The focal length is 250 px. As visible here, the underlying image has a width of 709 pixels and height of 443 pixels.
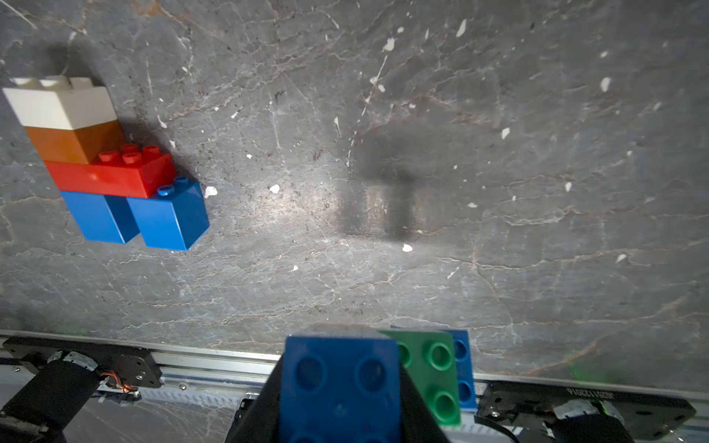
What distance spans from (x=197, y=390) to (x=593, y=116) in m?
0.482

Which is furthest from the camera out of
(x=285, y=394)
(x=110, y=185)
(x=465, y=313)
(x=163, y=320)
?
(x=163, y=320)

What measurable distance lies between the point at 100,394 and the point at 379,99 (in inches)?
21.57

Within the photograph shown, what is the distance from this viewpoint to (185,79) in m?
0.154

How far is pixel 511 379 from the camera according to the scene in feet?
0.917

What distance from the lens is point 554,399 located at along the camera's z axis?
272 mm

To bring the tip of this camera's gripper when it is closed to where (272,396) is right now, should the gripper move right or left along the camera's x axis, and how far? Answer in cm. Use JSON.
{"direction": "left", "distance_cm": 2.1}

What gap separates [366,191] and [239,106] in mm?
99

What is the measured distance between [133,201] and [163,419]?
42.2 centimetres

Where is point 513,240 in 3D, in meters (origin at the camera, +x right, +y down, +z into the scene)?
(0.131, 0.013, 0.188)

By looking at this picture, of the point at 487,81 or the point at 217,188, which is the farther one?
the point at 217,188

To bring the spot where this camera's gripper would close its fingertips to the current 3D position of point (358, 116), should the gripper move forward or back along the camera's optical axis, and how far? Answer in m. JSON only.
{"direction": "forward", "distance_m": 0.061}

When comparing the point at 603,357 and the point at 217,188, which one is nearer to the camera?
the point at 217,188

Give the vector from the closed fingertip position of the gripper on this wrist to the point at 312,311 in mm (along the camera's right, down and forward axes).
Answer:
(-29, 32, 152)

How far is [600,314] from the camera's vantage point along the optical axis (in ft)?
0.706

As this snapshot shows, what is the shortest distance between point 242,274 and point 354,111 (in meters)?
0.168

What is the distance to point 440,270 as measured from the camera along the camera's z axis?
20.8cm

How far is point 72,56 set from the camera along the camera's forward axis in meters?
0.154

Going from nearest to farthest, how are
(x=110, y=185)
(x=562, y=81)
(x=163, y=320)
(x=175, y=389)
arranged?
(x=562, y=81), (x=110, y=185), (x=163, y=320), (x=175, y=389)

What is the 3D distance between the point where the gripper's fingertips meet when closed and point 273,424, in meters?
0.035

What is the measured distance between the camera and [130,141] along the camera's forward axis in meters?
0.178

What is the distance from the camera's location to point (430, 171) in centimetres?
16.9

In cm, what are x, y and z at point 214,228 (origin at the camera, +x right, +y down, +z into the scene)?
(-10.6, 0.5, 20.9)

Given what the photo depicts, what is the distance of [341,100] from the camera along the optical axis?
15.2cm

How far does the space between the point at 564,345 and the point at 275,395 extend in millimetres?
293

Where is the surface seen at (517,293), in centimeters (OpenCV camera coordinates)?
(15.2, 5.7, 21.3)

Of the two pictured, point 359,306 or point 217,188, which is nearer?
point 217,188
